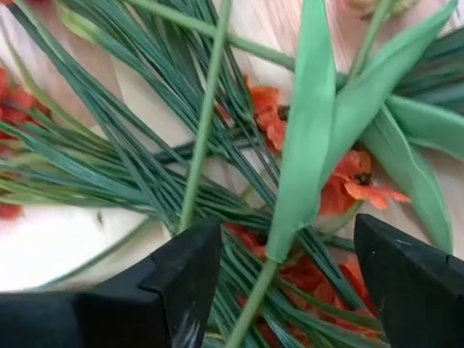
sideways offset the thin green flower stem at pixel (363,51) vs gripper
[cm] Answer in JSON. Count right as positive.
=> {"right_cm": 3.1}
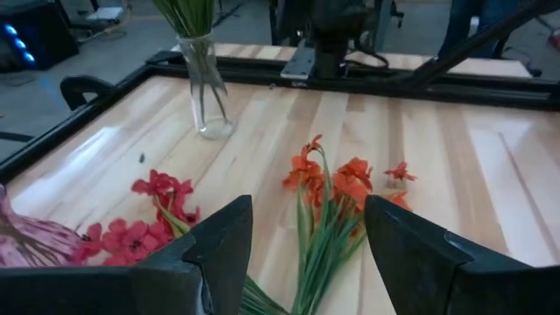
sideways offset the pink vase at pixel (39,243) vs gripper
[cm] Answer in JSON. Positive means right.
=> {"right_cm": -20.3}
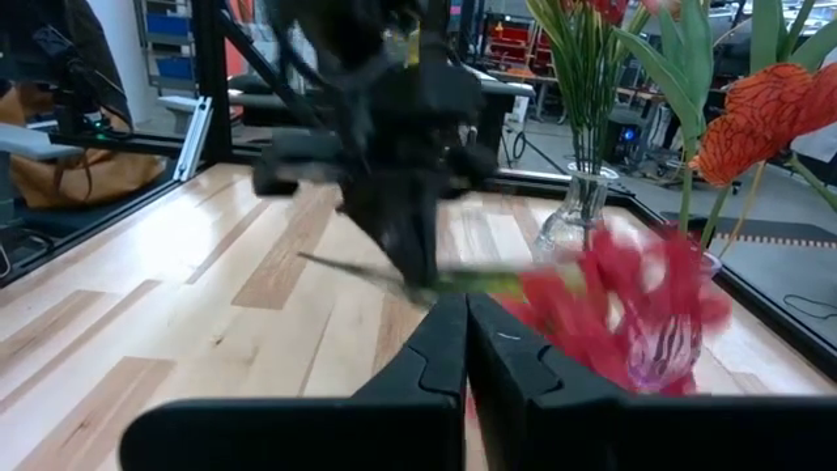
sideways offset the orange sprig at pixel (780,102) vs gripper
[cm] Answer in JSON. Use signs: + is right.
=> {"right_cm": 16.8}
